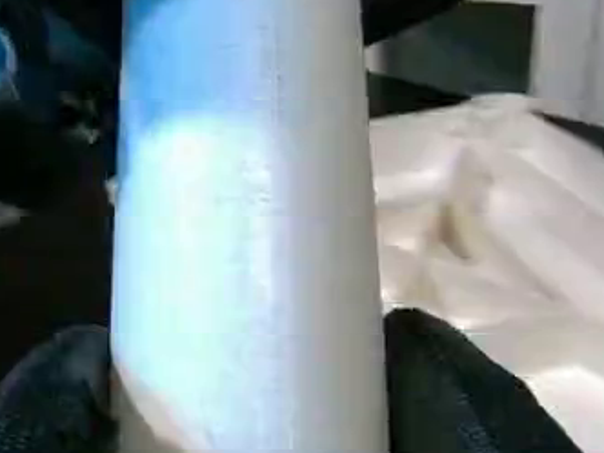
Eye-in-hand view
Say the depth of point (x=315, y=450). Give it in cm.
8.3
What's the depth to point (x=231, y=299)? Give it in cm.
8.8
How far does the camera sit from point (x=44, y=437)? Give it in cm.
7.0
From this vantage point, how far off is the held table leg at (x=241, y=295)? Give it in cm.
8.8
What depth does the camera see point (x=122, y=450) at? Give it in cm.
8.5
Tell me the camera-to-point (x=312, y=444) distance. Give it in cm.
8.3
